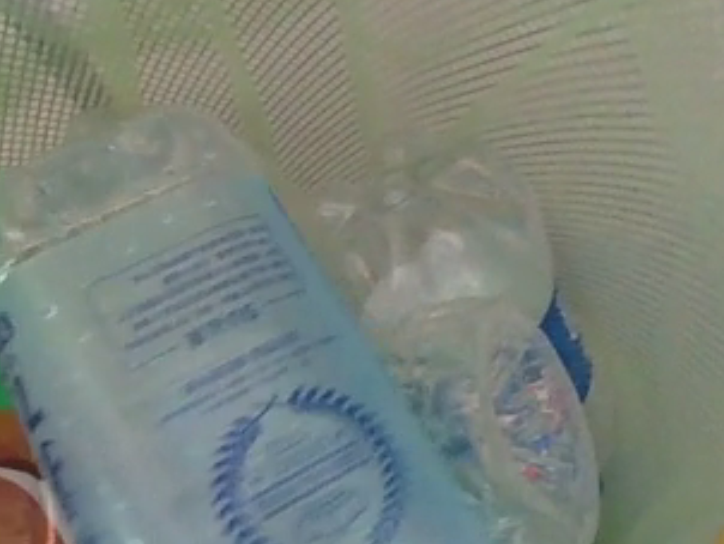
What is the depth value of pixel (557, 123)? approx. 21.1 centimeters
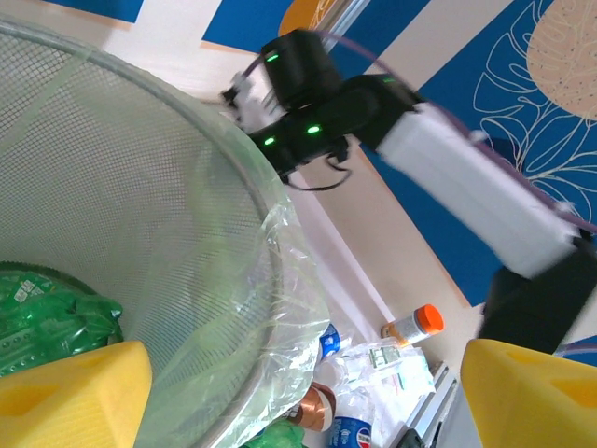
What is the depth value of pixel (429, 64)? approx. 70.3 centimeters
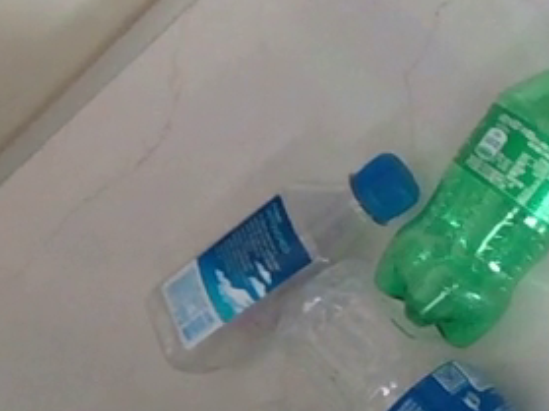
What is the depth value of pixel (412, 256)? approx. 34.3 centimeters
